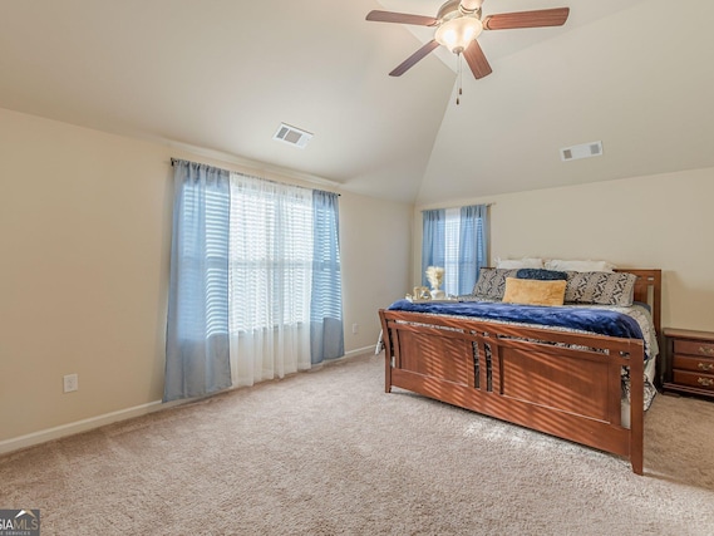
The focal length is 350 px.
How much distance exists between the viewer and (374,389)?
3278 mm

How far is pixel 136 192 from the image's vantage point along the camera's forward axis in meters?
2.77

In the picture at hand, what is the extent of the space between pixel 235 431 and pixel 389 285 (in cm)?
309

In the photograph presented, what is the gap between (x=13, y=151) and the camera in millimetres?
2280

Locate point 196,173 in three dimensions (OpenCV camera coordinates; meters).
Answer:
(-1.39, -0.82, 3.02)

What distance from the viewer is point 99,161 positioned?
8.54ft

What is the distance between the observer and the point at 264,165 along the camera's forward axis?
3548 millimetres

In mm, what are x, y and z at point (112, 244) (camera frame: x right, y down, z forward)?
(-1848, -181, 2646)

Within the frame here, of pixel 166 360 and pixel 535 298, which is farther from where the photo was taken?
pixel 535 298

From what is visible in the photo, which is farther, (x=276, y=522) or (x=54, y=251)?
(x=54, y=251)

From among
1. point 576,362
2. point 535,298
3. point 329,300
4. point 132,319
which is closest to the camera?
point 576,362

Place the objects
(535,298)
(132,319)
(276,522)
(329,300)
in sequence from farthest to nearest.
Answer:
(329,300), (535,298), (132,319), (276,522)

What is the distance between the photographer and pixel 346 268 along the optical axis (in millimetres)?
4471

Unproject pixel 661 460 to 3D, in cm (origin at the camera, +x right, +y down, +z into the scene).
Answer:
(184, 116, 207)

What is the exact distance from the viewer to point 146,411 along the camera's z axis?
2.81 metres

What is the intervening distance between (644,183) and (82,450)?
17.8 feet

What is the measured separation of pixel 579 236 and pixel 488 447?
2.95 meters

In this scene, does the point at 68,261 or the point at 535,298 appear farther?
the point at 535,298

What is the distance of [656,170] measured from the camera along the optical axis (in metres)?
3.52

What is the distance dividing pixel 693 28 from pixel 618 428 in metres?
2.69

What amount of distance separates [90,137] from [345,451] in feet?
9.38

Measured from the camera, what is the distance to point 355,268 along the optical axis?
15.0 ft

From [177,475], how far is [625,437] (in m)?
2.57
